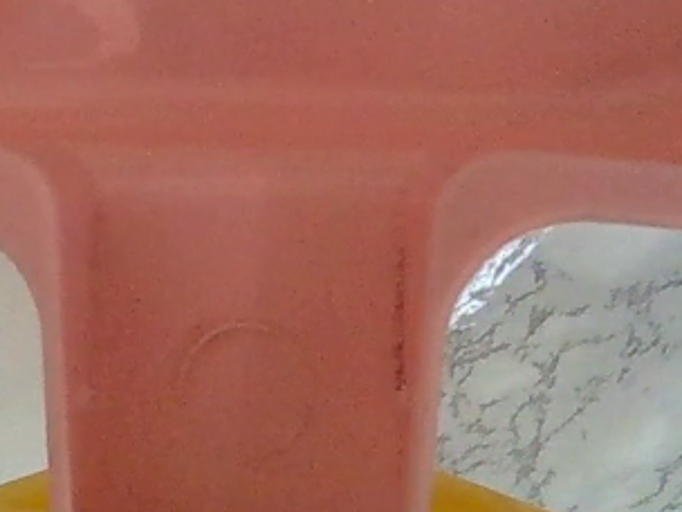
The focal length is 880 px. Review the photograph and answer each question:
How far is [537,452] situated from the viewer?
135 millimetres

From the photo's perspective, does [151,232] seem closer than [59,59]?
Yes

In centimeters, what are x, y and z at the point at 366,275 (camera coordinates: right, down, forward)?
(0.1, 0.1, 5.6)

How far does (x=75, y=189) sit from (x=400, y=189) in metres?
0.020

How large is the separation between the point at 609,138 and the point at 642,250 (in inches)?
1.71

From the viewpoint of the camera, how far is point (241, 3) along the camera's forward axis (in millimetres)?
87

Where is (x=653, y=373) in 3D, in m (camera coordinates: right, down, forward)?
(0.044, 0.017, 0.130)

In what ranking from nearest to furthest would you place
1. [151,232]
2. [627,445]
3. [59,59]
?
[151,232], [59,59], [627,445]

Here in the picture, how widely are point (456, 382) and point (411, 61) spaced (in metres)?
0.055

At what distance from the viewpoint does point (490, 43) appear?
90mm

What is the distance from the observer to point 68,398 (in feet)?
0.181

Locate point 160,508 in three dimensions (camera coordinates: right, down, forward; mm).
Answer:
(-12, 17, 58)

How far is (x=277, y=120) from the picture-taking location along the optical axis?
84 mm

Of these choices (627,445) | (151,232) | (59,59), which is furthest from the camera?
(627,445)

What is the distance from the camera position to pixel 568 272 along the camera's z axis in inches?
4.78

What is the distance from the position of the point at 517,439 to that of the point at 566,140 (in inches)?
2.52

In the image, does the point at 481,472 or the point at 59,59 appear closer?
the point at 59,59

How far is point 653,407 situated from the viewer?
133mm

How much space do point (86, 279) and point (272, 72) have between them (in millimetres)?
41

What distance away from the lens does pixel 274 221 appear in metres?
0.055

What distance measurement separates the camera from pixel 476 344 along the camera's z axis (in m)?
0.126

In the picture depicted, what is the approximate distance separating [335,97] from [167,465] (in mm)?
45

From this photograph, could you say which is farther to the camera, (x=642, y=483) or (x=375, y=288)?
(x=642, y=483)
